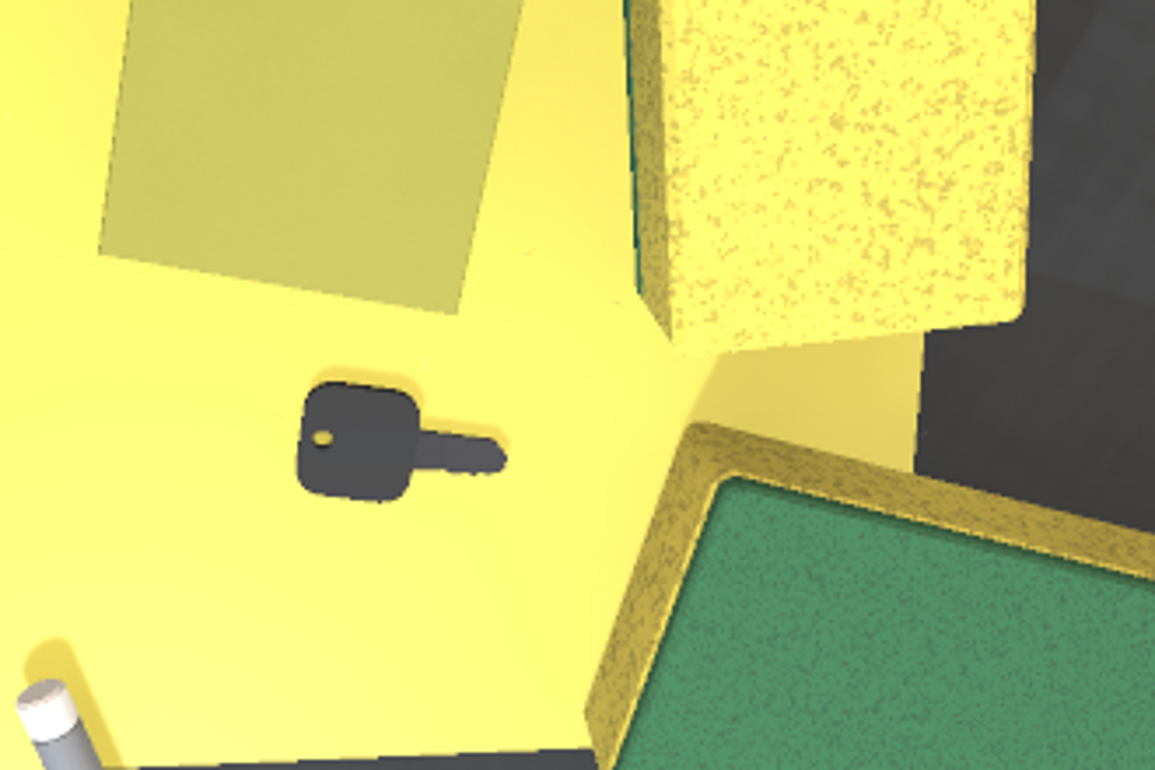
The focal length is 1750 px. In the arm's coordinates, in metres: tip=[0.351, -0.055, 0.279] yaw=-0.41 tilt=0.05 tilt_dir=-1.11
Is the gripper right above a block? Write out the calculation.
Block: at (309, 85)
Where the gripper would land: (339, 165)
Offset right in the image ~ -0.004 m
Offset up in the image ~ 0.012 m
Image right, in the arm's axes = (cos(yaw), sin(yaw)) = (cos(-0.41), sin(-0.41)) = (0.917, -0.399)
Image up, in the arm's axes = (-sin(yaw), cos(yaw)) = (0.399, 0.917)
Move = offset right * image right + offset up * image up = -0.004 * (0.917, -0.399) + 0.012 * (0.399, 0.917) = (0.001, 0.013) m
Goal = tip + move = (0.351, -0.055) + (0.001, 0.013) = (0.352, -0.042) m
Length of the move = sqrt(0.001**2 + 0.013**2) = 0.013 m
Lined up (within 0.02 m)? 0.013 < 0.02, so yes
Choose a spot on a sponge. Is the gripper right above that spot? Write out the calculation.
Sponge: at (831, 40)
Where the gripper would land: (339, 165)
Offset right in the image ~ 0.081 m
Offset up in the image ~ 0.016 m
Image right, in the arm's axes = (cos(yaw), sin(yaw)) = (cos(-0.41), sin(-0.41)) = (0.917, -0.399)
Image up, in the arm's axes = (-sin(yaw), cos(yaw)) = (0.399, 0.917)
Move = offset right * image right + offset up * image up = 0.081 * (0.917, -0.399) + 0.016 * (0.399, 0.917) = (0.081, -0.018) m
Goal = tip + move = (0.351, -0.055) + (0.081, -0.018) = (0.432, -0.073) m
Length of the move = sqrt(0.081**2 + (-0.018)**2) = 0.083 m
Lined up (within 0.02 m)? 0.083 >= 0.02, so no
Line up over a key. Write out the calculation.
Key: at (379, 446)
Where the gripper would land: (339, 165)
Offset right in the image ~ 0.008 m
Offset up in the image ~ -0.067 m
Image right, in the arm's axes = (cos(yaw), sin(yaw)) = (cos(-0.41), sin(-0.41)) = (0.917, -0.399)
Image up, in the arm's axes = (-sin(yaw), cos(yaw)) = (0.399, 0.917)
Move = offset right * image right + offset up * image up = 0.008 * (0.917, -0.399) + (-0.067) * (0.399, 0.917) = (-0.019, -0.065) m
Goal = tip + move = (0.351, -0.055) + (-0.019, -0.065) = (0.332, -0.120) m
Length of the move = sqrt((-0.019)**2 + (-0.065)**2) = 0.068 m
Lined up before moving (within 0.02 m)? 0.068 >= 0.02, so no
